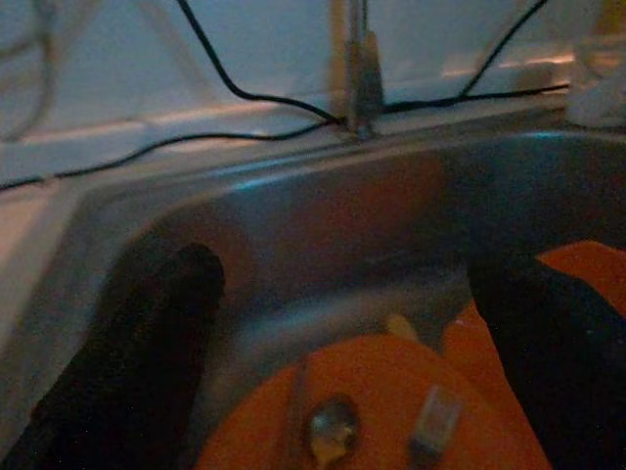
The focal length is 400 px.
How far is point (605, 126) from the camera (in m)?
0.380
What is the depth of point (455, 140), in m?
0.374
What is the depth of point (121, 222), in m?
0.285
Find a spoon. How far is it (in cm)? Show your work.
Pixel: (334, 425)
Edge pixels: (309, 432), (356, 432)
Span in pixels = 356 - 309 = 47 px
Real span ≈ 3.6 cm
Depth = focal length × real span / span in pixels = 400 × 3.6 / 47 = 30.6 cm
